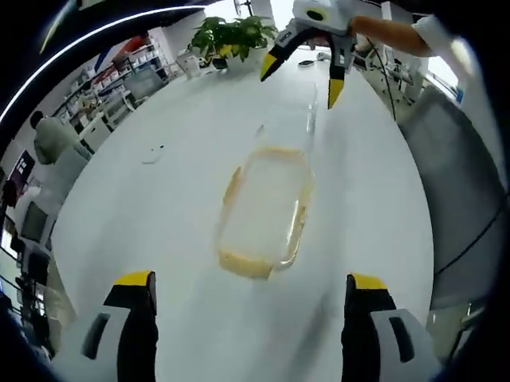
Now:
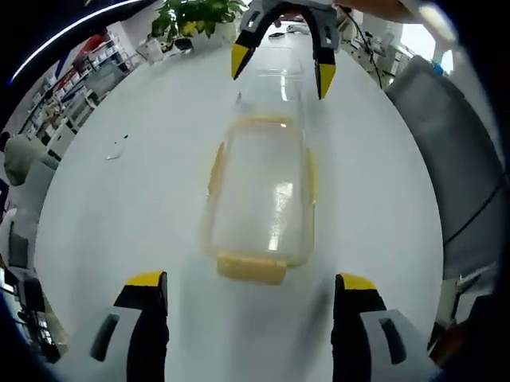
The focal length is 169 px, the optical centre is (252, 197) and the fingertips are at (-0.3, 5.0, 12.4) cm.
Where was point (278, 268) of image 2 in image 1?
[266, 268]
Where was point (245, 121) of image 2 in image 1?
[263, 151]
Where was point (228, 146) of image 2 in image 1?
[244, 171]
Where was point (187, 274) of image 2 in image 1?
[199, 269]
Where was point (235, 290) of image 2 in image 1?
[241, 286]
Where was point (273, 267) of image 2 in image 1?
[263, 267]
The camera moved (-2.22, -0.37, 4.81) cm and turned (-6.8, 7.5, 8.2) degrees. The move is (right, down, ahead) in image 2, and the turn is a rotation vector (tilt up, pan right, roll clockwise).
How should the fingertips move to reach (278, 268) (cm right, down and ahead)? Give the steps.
In image 1: (266, 268)
Lens distortion: small
Without the rotation = (266, 268) rotated by (6.8, -7.5, -8.2) degrees = (252, 244)
Shift in x = 252 - 278 = -26 px
Pixels from centre = 252 - 252 = 0 px
Depth = (focal length × move right - pixels from centre × move ahead) / shift = (169 × (-2.22) - 0 × 4.81) / (-26) = (-375.18 - 0) / (-26) = -375.18 / (-26) = 14.4 cm
Right of the camera ≈ 2.4 cm
Down from the camera ≈ 6.6 cm
From the fingertips = (right, down, depth) - fingertips = (2.4, 6.6, 14.4) - (-0.3, 5.0, 12.4) = (2.7, 1.6, 2.0) cm
Between the fingers? no
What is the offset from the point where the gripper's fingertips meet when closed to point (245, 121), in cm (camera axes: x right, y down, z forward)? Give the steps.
In image 1: (263, 151)
Lens distortion: too large to triangulate
Depth ≈ 23.6 cm
Right of the camera ≈ -1.0 cm
Down from the camera ≈ -11.4 cm
From the fingertips = (right, down, depth) - fingertips = (-1.0, -11.4, 23.6) - (-0.3, 5.0, 12.4) = (-0.7, -16.4, 11.2) cm
Between the fingers? no
